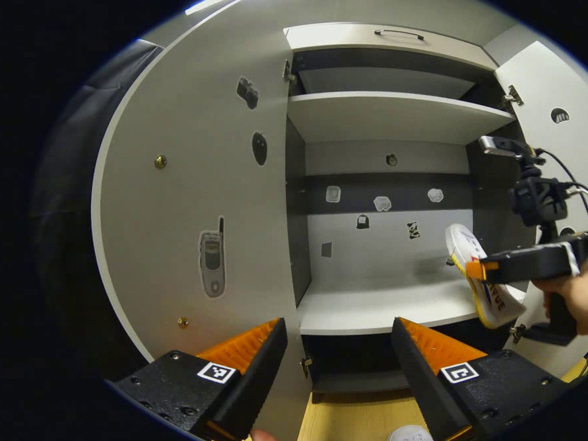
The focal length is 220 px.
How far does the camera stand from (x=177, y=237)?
0.11m

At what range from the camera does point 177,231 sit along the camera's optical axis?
111 mm

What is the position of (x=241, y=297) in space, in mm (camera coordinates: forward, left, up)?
(172, 49, -75)

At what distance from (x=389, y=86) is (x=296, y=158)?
1.225ft

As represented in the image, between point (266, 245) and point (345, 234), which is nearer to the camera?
point (266, 245)

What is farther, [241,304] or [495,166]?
[495,166]

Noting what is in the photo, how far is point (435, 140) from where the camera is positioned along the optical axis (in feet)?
1.42

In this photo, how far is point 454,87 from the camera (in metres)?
0.34

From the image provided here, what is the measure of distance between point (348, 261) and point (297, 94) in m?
0.49

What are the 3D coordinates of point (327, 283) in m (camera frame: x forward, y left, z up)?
(0.500, -0.079, -0.179)

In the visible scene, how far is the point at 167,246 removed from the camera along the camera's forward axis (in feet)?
0.33

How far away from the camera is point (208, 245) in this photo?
5.54 inches

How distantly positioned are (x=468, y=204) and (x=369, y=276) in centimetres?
35.4

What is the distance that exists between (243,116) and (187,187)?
0.371 feet

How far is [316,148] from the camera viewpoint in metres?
0.54

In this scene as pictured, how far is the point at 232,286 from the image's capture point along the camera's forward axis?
16.2 centimetres

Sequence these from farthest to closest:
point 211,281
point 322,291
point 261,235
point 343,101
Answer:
point 322,291
point 343,101
point 261,235
point 211,281

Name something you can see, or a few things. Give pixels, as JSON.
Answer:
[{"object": "floor", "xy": [347, 426]}]
